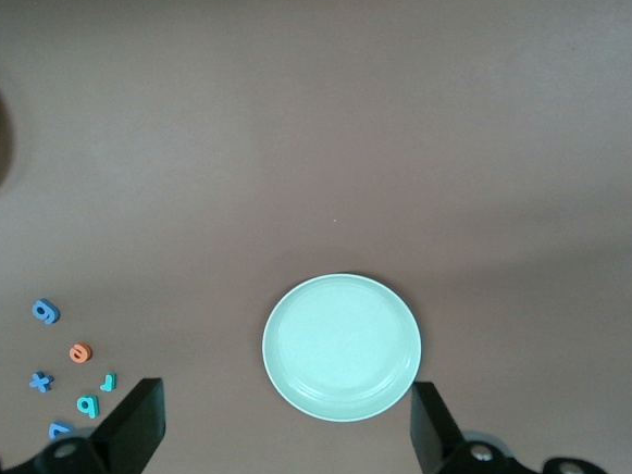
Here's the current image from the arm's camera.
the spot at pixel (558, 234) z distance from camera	50 cm
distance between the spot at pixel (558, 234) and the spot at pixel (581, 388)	21 cm
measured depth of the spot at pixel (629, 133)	48 cm
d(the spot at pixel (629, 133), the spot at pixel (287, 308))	45 cm
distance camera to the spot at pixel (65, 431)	60 cm
